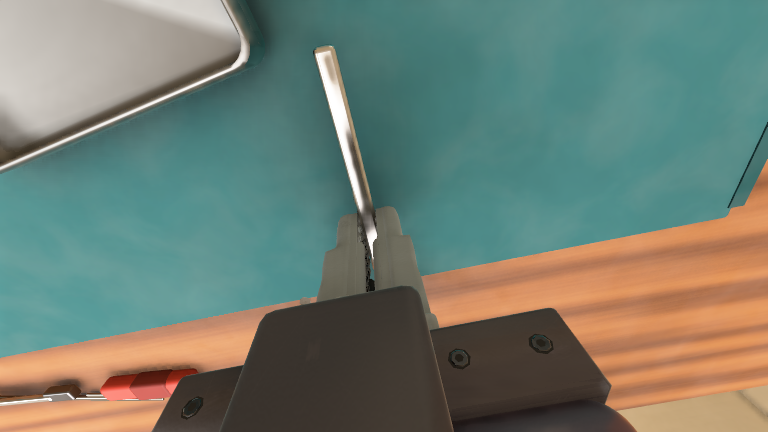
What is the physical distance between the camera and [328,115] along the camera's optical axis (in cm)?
14.9

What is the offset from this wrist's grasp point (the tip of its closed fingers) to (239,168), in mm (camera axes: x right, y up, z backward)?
(-73, 35, -2)

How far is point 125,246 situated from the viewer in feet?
0.588

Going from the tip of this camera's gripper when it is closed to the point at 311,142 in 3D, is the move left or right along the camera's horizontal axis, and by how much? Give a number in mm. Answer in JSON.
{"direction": "left", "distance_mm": 32}

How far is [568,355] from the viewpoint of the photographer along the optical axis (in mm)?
59

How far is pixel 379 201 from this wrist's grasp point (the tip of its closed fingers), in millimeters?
25

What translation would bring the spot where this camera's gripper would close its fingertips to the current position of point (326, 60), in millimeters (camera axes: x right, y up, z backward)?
(-16, 68, 47)

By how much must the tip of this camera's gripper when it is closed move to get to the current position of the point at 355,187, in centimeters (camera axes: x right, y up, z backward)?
(-0.7, 2.2, 1.9)

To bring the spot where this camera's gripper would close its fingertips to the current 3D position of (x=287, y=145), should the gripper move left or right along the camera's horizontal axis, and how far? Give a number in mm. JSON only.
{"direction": "left", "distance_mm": 45}

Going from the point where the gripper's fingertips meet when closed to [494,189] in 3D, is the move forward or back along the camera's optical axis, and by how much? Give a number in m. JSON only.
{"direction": "forward", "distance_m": 0.019}

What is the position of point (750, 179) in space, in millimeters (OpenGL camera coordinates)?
(232, 23, -184)

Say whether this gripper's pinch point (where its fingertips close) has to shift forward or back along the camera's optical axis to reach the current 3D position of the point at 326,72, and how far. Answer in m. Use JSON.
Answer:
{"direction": "back", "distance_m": 0.045}

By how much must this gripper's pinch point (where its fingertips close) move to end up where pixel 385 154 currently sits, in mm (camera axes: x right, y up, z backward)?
(7, 43, -3)

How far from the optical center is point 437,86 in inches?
5.72

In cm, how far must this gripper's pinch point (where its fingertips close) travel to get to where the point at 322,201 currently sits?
3.8

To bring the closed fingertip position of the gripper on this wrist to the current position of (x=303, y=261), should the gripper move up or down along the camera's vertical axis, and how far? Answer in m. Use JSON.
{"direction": "down", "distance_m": 0.022}

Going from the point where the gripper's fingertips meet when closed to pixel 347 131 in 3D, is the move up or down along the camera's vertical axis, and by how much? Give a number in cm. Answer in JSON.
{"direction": "up", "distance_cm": 4.5}

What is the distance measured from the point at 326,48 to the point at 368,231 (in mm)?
84
